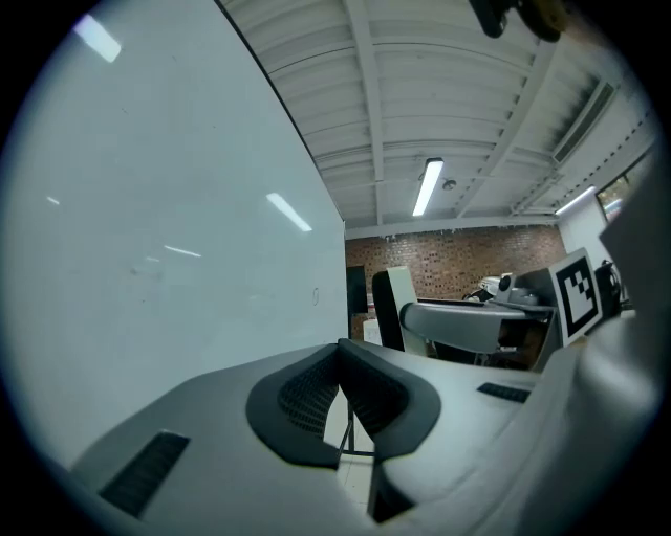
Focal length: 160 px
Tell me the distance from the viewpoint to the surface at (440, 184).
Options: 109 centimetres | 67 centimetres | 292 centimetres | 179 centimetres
179 centimetres

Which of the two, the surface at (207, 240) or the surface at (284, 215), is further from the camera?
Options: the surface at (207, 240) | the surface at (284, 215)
the surface at (284, 215)

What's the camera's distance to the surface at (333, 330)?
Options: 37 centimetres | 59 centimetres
59 centimetres

